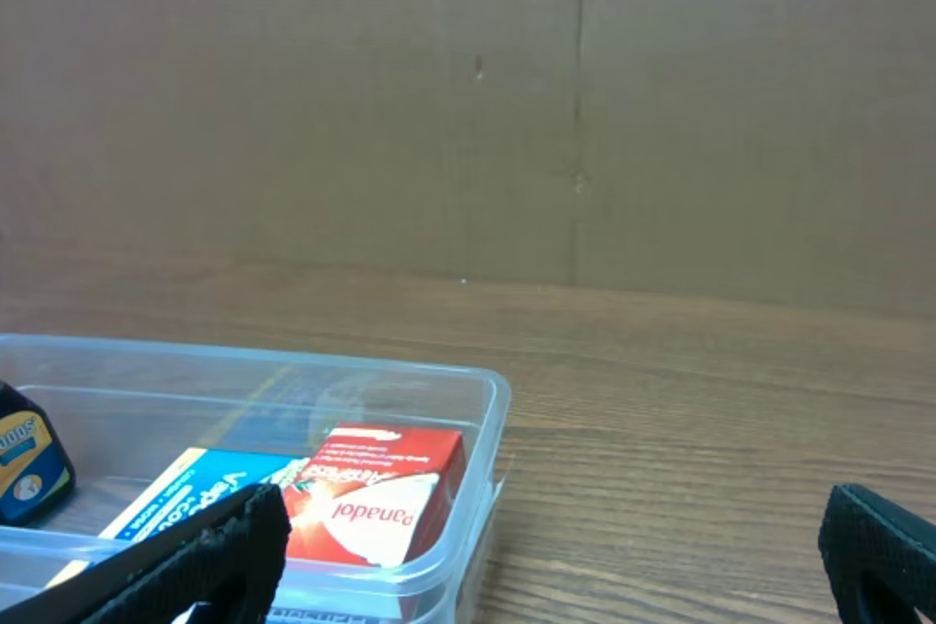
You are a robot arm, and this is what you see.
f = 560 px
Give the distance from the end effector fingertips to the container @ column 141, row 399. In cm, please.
33.6 cm
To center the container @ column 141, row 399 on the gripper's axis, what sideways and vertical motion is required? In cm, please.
24.1 cm to the left, then 11.4 cm down
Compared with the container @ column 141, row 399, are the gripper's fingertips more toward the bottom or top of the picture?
bottom
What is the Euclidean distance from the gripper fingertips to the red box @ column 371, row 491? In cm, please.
18.3 cm
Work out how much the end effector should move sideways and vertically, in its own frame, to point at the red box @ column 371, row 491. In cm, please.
7.9 cm to the left, then 10.9 cm down
